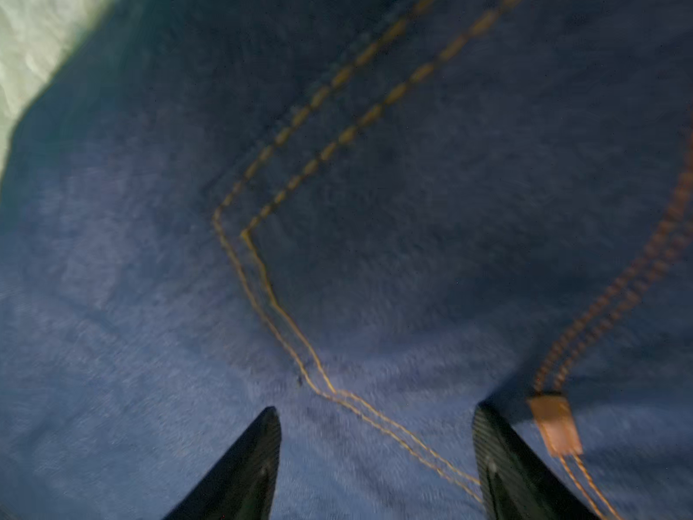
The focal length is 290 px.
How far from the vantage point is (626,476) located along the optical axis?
0.089m

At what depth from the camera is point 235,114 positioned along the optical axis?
0.077 m

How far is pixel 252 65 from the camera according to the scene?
0.230ft

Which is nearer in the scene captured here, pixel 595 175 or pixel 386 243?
pixel 595 175

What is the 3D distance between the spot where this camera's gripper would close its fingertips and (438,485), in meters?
0.063

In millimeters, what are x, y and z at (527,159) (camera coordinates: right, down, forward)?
(40, -21, 60)

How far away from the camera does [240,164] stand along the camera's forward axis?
0.083m

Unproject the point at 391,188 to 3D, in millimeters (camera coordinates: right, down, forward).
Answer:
(12, -18, 75)

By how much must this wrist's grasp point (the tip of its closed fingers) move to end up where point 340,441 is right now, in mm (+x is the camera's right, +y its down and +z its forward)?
(-10, 29, 41)

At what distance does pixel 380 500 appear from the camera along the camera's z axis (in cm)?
14.4

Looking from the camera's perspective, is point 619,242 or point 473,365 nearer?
point 619,242

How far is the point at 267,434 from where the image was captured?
0.287ft

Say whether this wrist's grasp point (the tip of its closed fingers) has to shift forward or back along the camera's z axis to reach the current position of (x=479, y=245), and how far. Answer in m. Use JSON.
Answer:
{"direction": "back", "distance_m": 0.020}

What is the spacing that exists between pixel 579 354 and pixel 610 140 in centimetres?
5.7

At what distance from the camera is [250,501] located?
75 mm

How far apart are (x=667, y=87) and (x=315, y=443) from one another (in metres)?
0.163

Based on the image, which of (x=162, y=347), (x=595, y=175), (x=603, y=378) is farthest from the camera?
(x=162, y=347)

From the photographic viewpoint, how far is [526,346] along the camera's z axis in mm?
83

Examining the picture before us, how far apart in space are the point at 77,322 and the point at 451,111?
0.174 metres

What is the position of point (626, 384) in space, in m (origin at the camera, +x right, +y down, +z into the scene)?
(0.082, 0.034, 0.077)

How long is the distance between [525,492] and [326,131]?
0.285ft

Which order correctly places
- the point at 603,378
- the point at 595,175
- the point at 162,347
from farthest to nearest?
the point at 162,347
the point at 603,378
the point at 595,175

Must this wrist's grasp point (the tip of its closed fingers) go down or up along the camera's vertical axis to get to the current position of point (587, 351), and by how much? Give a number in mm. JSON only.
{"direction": "up", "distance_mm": 24}

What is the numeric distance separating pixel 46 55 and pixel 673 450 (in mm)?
224

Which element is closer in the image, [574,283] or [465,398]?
[574,283]

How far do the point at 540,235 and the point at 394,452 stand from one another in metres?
0.106

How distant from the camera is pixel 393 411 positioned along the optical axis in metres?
0.115
